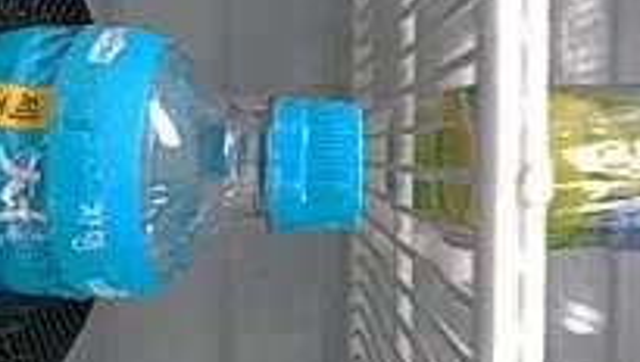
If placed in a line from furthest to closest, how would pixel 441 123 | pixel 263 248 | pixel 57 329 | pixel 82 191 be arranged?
pixel 263 248 > pixel 441 123 > pixel 57 329 > pixel 82 191

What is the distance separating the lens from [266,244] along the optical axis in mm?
500

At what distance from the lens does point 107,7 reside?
48.4 centimetres

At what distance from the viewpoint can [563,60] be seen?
0.514 meters

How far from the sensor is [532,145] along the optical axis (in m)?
0.153

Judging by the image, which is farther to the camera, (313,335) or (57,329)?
(313,335)

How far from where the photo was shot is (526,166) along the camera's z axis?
6.02 inches

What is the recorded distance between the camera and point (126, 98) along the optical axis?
14.4 centimetres

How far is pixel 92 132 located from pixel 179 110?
2.1cm

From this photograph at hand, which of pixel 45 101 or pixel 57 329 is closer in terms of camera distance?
pixel 45 101

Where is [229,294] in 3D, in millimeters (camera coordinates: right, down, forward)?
(-66, 83, 500)

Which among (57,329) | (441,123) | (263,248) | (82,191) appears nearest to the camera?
(82,191)

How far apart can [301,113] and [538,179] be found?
57mm

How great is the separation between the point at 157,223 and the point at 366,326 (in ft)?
1.021

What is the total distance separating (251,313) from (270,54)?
7.50 inches

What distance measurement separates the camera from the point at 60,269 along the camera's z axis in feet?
0.502

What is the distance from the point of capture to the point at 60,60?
14.8 centimetres

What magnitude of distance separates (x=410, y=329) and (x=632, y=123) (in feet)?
0.417

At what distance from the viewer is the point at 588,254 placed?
0.516m

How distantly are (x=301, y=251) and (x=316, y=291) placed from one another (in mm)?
32

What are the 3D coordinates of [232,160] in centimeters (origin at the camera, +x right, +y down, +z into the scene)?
(-2.1, -0.5, 16.4)

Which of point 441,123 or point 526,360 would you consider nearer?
point 526,360

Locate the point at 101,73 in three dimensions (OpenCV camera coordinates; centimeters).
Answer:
(-4.7, -2.3, 14.6)
